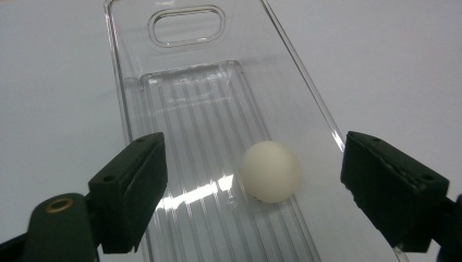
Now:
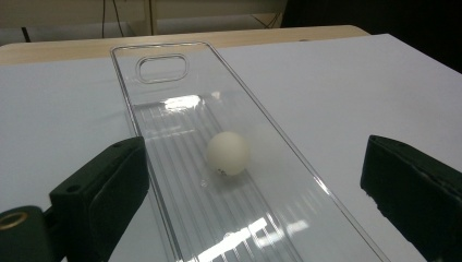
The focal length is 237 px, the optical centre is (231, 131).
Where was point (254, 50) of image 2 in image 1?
out of view
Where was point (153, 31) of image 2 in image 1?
out of view
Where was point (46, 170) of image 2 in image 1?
[40, 167]
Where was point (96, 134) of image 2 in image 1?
[100, 117]
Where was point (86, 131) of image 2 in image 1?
[88, 111]
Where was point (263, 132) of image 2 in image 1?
[318, 126]
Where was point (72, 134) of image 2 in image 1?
[71, 115]
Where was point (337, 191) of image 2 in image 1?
hidden
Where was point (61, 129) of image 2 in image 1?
[58, 106]
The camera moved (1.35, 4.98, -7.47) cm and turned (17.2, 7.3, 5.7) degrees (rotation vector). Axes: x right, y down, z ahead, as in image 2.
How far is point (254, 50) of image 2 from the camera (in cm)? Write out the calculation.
Match in image 1: out of view, so can't triangulate
Depth by eye ≈ 41.5 cm
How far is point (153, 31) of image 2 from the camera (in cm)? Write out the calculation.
Match in image 1: out of view, so can't triangulate
Depth by eye ≈ 142.7 cm
